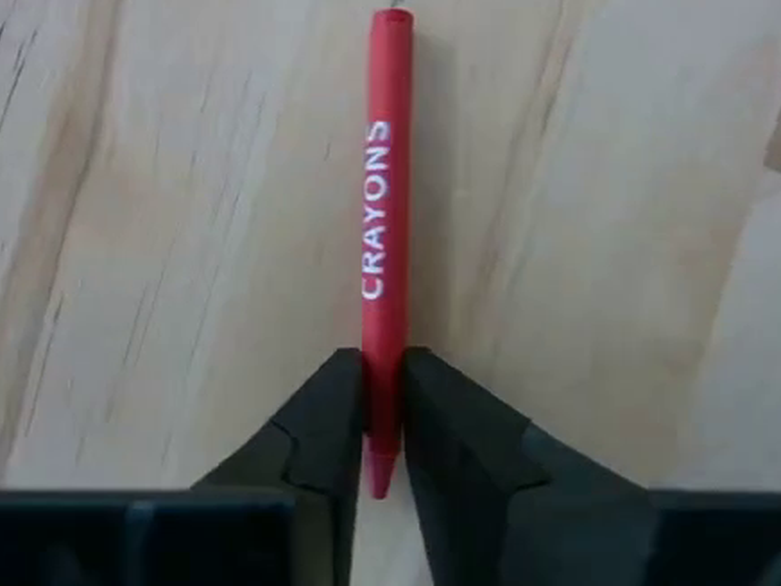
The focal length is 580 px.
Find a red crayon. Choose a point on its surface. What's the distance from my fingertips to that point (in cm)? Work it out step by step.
Where the fingertips would meet: pixel (390, 379), depth: about 11.0 cm
Red crayon: pixel (391, 36), depth: about 8.9 cm
Forward = object depth - fingertip depth = 8.9 - 11.0 = -2.1 cm
Right of the fingertips: about -0.2 cm
Down from the fingertips: about -5.6 cm
Distance = sqrt(forward^2 + right^2 + down^2) = sqrt((-2.1)^2 + (-0.2)^2 + (-5.6)^2) = 6.0 cm
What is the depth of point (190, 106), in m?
0.10
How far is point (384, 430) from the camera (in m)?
0.09
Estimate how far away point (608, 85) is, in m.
0.09
